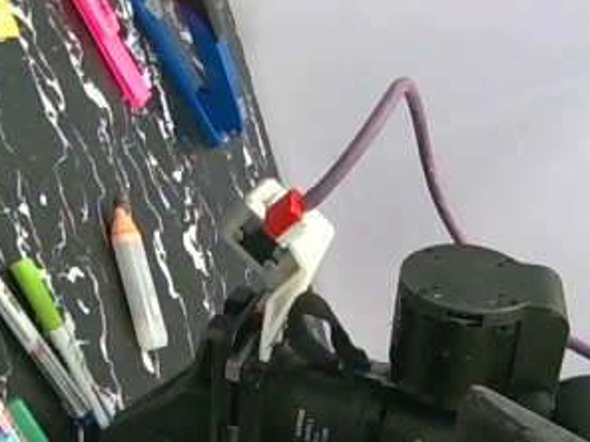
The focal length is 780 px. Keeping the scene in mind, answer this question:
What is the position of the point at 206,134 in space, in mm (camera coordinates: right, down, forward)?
(-80, -75, 701)

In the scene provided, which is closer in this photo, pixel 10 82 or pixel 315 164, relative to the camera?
pixel 10 82

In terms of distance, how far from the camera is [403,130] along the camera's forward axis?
85.0cm

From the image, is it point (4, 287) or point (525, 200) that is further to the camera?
point (525, 200)

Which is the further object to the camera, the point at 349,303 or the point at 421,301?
the point at 349,303

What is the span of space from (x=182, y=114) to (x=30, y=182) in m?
0.240

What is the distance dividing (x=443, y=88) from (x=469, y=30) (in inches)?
2.44

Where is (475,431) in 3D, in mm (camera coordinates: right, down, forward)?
(31, 37, 136)

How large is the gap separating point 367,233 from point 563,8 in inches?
11.37

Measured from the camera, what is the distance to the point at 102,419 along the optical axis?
427 millimetres

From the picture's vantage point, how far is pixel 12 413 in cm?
36.3

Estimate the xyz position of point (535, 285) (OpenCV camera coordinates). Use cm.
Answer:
(9.9, 2.8, 33.1)

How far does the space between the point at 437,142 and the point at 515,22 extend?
0.448 ft

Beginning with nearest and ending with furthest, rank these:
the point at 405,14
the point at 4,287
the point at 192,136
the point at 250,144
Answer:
the point at 4,287 < the point at 192,136 < the point at 250,144 < the point at 405,14

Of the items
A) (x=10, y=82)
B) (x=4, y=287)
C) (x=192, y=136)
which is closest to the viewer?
(x=4, y=287)

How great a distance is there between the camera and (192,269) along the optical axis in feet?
1.965

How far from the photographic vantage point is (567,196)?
78.7 centimetres

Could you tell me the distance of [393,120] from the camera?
2.808 feet

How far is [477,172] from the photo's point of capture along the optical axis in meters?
0.820

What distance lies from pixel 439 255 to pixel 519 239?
47.7cm

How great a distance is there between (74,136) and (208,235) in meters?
0.166

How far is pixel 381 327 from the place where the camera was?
0.840m

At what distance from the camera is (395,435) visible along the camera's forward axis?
35.6 cm
